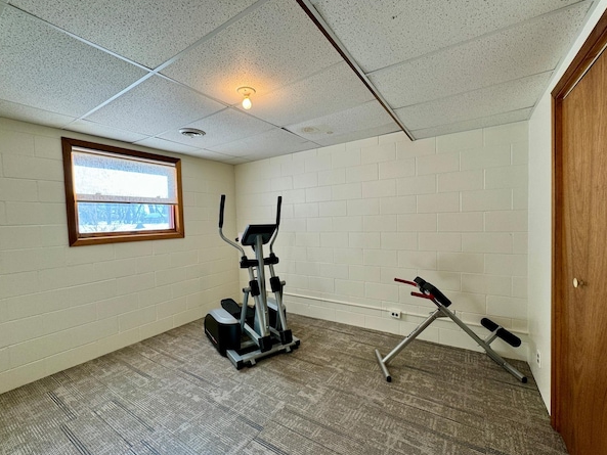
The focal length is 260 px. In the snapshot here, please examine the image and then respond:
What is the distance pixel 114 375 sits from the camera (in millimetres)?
2224

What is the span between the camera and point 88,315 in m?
2.51

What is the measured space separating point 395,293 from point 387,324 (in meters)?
0.37

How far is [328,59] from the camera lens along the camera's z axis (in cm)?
139

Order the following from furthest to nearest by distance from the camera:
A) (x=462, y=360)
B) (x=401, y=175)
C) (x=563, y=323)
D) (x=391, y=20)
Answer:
(x=401, y=175), (x=462, y=360), (x=563, y=323), (x=391, y=20)

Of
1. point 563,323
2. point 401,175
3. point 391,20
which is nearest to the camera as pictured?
point 391,20

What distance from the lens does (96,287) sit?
101 inches

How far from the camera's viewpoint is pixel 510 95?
5.82 feet

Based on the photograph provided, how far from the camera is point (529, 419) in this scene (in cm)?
160

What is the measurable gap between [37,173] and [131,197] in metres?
0.75

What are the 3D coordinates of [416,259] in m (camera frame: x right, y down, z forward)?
(1.19, 0.34, 2.70)

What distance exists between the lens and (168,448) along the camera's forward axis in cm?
149

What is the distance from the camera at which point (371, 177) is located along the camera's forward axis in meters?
2.92

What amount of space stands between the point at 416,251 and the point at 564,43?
185 cm

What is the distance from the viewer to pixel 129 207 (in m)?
2.88

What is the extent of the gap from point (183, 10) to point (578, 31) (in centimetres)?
171

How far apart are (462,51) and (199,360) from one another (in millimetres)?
3036

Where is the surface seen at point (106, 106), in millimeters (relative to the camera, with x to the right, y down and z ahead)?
(-1457, -894, 1922)

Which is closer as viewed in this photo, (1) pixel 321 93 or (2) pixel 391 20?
(2) pixel 391 20

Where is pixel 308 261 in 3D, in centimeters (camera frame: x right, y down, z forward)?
(7, 45, 343)

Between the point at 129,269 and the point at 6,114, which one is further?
the point at 129,269

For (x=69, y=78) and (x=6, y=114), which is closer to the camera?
(x=69, y=78)

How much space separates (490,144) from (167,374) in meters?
3.53
